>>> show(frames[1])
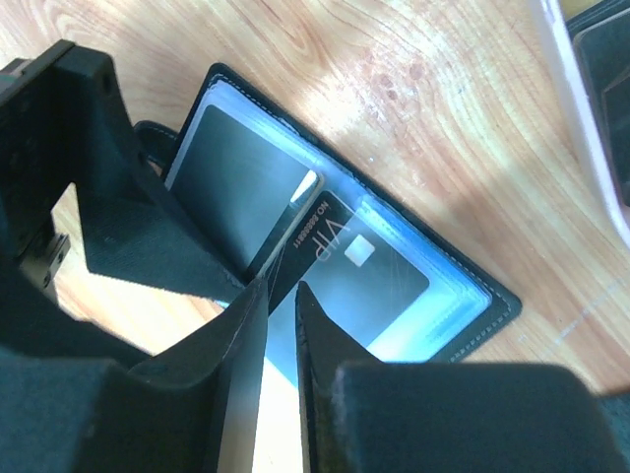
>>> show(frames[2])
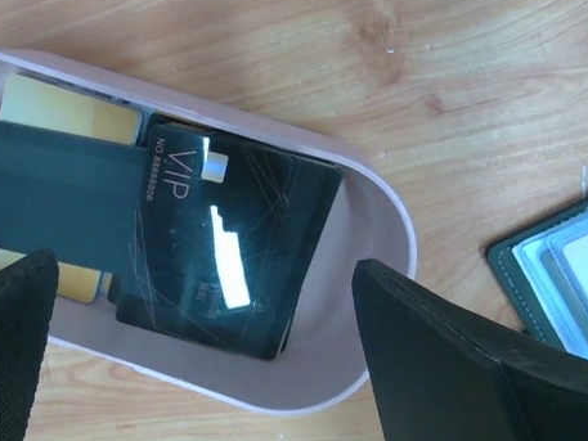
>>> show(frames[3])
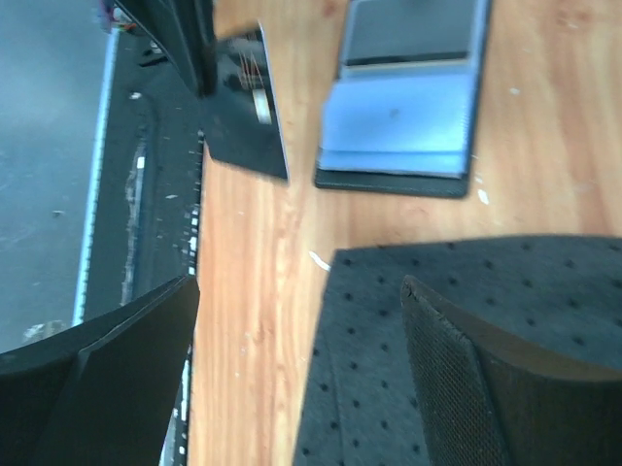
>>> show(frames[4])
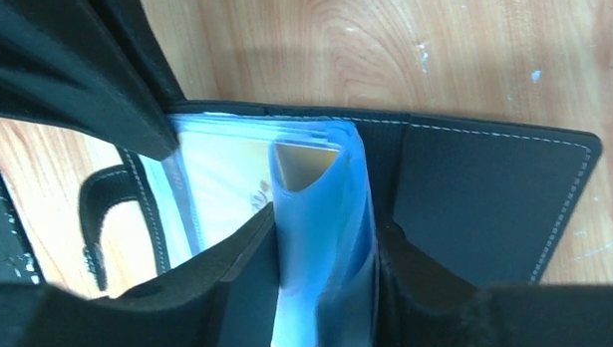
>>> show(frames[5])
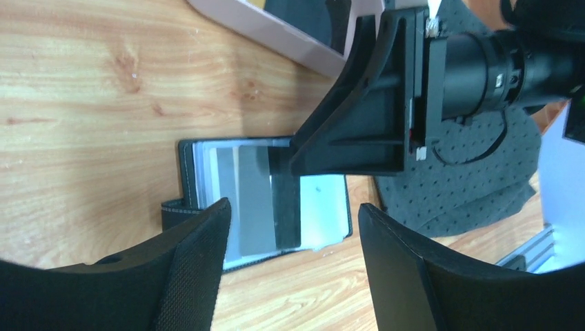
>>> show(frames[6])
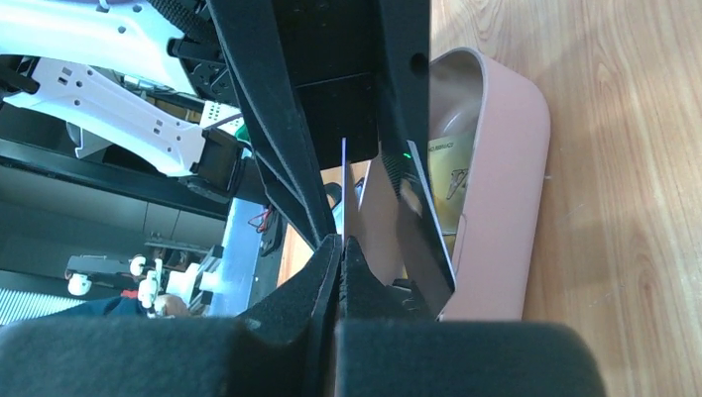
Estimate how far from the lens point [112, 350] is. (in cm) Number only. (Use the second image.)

20.7

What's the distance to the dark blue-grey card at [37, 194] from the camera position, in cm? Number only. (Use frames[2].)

21.2

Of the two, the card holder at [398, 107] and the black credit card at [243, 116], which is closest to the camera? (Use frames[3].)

black credit card

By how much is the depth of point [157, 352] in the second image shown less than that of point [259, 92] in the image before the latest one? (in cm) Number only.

3.8

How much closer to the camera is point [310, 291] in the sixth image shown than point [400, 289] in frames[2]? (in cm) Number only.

2.9

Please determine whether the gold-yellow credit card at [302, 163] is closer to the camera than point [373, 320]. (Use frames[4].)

no

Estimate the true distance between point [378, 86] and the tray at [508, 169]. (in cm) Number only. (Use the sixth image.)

6.4

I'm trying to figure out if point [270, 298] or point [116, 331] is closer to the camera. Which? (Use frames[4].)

point [116, 331]

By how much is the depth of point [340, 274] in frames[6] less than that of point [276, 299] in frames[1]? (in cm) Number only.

8.5

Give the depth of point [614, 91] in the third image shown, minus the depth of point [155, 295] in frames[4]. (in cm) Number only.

16.1

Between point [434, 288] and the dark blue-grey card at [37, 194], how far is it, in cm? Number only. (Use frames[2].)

16.7

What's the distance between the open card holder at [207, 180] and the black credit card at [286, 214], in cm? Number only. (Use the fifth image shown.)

7.1

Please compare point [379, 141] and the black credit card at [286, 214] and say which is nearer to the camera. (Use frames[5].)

point [379, 141]

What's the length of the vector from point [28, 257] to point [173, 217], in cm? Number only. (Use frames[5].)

7.7

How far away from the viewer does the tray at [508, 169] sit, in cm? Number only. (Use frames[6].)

16.7

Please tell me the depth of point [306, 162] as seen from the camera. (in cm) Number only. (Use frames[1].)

16.7

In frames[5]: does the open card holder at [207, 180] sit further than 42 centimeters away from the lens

no

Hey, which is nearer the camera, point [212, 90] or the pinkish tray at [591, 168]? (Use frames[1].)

pinkish tray at [591, 168]

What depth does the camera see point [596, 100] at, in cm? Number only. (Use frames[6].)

17.0

